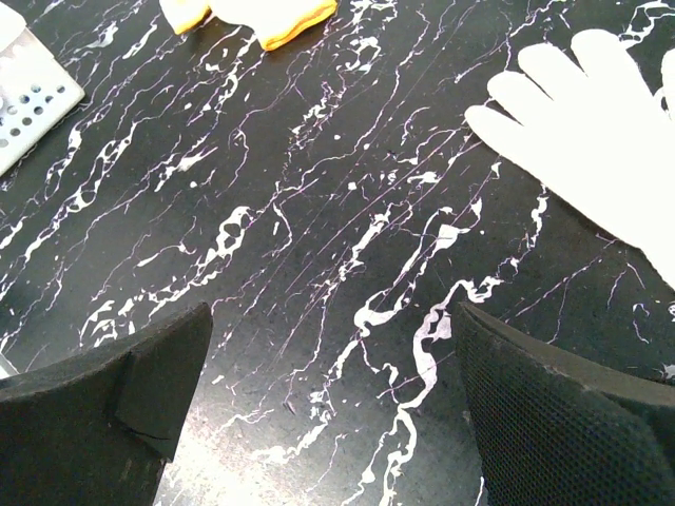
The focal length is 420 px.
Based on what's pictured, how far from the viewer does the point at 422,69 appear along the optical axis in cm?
33.8

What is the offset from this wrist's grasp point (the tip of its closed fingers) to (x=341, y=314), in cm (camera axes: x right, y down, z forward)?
(0.4, 1.8, 12.4)

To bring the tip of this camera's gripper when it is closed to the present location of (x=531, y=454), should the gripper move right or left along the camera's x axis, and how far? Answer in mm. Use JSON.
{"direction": "right", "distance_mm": 44}

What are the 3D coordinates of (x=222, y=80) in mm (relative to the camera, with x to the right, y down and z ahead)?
(-109, -166, 386)

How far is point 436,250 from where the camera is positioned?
27.6 centimetres

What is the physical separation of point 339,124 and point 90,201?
23.1cm

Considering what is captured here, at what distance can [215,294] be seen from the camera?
0.30 m

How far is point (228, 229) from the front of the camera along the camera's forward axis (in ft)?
1.05

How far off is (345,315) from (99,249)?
219 mm

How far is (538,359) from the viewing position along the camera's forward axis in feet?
0.29

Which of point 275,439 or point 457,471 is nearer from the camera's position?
point 457,471

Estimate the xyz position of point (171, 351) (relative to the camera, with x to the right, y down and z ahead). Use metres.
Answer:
(-0.045, 0.026, 0.112)

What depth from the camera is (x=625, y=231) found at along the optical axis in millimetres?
247

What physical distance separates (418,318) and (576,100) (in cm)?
19.2

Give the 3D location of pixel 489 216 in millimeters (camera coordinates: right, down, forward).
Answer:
(101, -27, 276)

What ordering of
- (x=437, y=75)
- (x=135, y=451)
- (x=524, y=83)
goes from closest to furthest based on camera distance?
1. (x=135, y=451)
2. (x=524, y=83)
3. (x=437, y=75)

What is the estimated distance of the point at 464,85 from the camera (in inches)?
12.67

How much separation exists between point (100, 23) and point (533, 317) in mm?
542

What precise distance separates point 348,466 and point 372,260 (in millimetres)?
128

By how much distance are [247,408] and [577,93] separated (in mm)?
313

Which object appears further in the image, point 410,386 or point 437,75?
point 437,75

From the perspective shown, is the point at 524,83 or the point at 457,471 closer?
the point at 457,471

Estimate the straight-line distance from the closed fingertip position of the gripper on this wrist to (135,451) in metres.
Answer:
0.07

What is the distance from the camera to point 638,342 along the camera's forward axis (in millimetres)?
229

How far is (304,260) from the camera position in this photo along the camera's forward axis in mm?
295

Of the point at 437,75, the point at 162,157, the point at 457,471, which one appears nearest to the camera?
the point at 457,471

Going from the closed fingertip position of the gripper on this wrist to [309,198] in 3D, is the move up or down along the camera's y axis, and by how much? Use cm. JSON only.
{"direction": "up", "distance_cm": 6.4}
